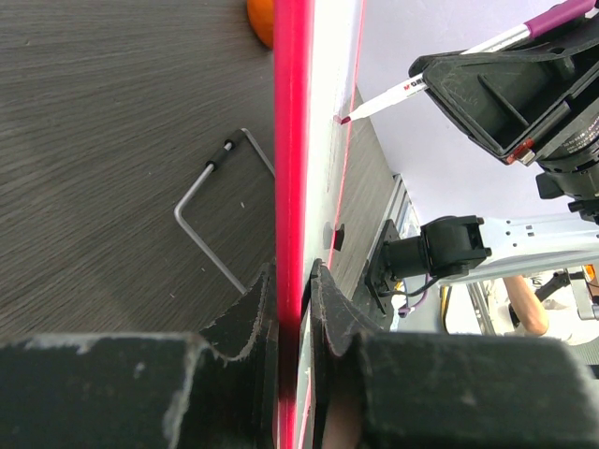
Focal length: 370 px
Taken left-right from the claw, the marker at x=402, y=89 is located 6.9 cm to the right.
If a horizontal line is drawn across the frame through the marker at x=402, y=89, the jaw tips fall below it.
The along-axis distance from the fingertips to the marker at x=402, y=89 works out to 13.2 cm.
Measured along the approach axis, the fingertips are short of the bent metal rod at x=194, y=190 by 11.9 cm.
